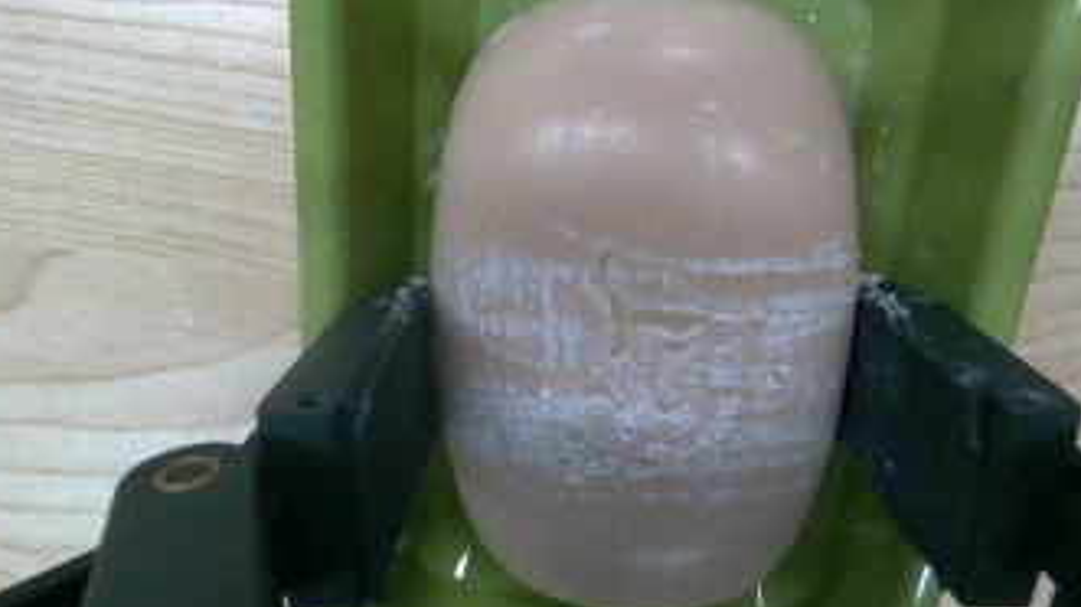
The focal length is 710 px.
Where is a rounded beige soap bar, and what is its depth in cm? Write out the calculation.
Position in the image: (645, 275)
Opposite edges: (432, 300), (854, 300)
Size in pixels = 854 - 432 = 422 px
Actual size ≈ 4.8 cm
Depth = focal length * actual size / size in pixels = 710 * 4.8 / 422 = 8.1 cm
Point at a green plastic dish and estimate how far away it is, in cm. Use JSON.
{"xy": [354, 99], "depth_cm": 8.9}
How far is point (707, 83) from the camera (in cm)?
7.2
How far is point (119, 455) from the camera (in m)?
0.141
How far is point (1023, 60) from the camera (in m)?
0.088
